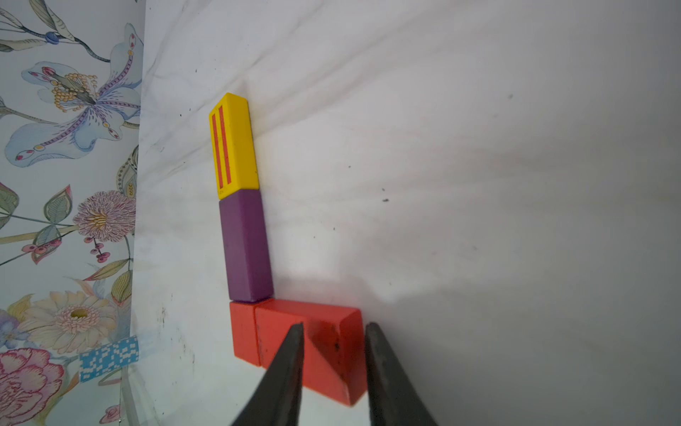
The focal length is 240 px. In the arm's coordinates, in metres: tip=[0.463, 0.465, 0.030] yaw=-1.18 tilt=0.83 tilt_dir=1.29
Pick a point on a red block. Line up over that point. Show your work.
Red block: pixel (328, 343)
Spot straight below the gripper: (333, 340)
Gap right in the picture ≈ 0.000 m
Gap up in the picture ≈ 0.001 m
Picture right, in the arm's axes = (cos(yaw), sin(yaw)) = (cos(-1.18), sin(-1.18)) = (0.381, -0.925)
Picture up, in the arm's axes = (-sin(yaw), cos(yaw)) = (0.925, 0.381)
Move = gap right · picture right + gap up · picture up = 0.000 · (0.381, -0.925) + 0.001 · (0.925, 0.381) = (0.001, 0.000) m
Goal = tip + move = (0.463, 0.465) + (0.001, 0.000) = (0.464, 0.465) m
Distance to move = √(0.001² + 0.000²) = 0.001 m
Lined up before the move (within 0.02 m)? 0.001 < 0.02, so yes
